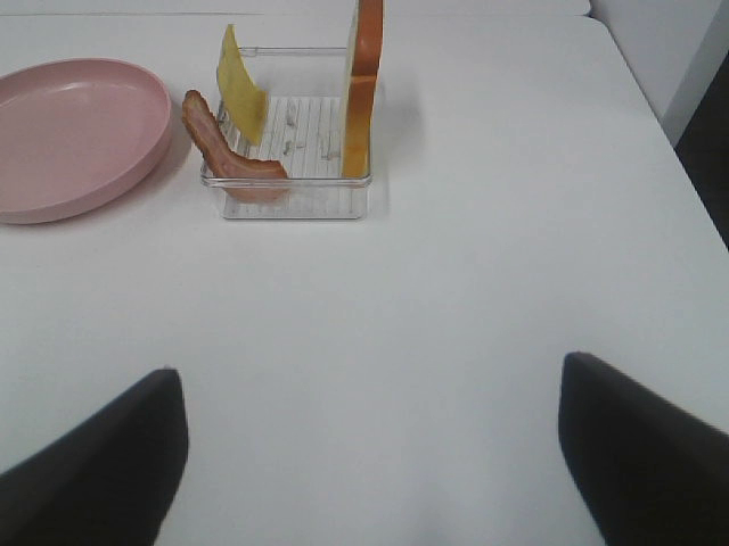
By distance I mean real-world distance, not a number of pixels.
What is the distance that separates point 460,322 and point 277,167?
0.623 feet

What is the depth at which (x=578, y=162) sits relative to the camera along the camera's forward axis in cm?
52.3

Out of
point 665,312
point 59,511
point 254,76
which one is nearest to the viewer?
point 59,511

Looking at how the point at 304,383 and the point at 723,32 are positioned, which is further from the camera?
the point at 723,32

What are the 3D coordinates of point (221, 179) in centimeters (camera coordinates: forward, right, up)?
(44.2, -11.1, 5.6)

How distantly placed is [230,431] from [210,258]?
0.146 metres

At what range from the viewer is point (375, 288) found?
43.2 cm

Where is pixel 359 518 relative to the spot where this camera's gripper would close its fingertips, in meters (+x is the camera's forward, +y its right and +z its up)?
(0.206, -0.003, -0.120)

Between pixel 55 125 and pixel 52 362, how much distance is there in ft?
0.863

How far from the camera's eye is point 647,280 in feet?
1.431

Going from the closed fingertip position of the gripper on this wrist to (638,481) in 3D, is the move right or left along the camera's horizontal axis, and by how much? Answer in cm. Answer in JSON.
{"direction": "right", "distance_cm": 4.3}

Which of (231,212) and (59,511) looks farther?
(231,212)

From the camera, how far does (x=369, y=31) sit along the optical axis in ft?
1.337

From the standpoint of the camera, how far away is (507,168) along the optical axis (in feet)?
1.700

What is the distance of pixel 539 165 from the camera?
0.521m

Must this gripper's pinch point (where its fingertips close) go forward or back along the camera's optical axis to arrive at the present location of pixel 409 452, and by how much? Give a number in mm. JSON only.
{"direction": "forward", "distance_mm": 230}

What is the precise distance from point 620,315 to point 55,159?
492mm

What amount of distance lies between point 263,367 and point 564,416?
0.296 meters

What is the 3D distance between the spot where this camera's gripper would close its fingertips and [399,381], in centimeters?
26.7

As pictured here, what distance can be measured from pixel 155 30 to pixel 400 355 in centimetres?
50.1

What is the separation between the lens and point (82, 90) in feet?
1.897

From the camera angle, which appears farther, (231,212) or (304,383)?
(231,212)

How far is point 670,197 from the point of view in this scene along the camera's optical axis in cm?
49.5

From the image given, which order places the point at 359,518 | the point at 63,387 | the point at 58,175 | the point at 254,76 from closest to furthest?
the point at 359,518 < the point at 63,387 < the point at 58,175 < the point at 254,76

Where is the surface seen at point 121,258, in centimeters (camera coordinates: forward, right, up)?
(45.2, -19.2, -0.6)

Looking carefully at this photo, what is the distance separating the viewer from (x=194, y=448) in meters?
0.353

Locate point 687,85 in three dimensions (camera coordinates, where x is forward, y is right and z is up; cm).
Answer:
(53.1, 29.8, 15.4)
